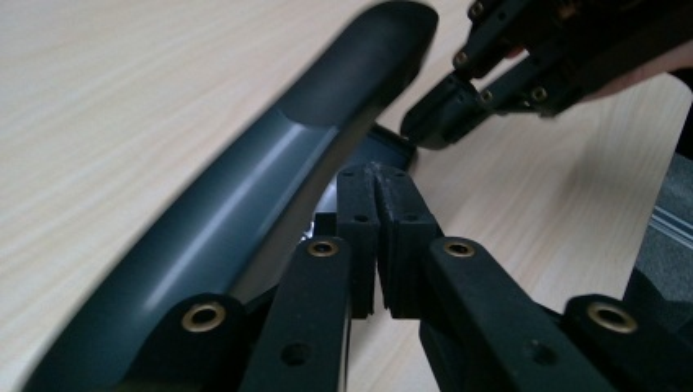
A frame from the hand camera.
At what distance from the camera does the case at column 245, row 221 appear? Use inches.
4.3 inches.
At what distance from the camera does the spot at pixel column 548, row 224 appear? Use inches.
8.5 inches.
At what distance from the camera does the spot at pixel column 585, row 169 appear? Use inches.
9.7 inches.
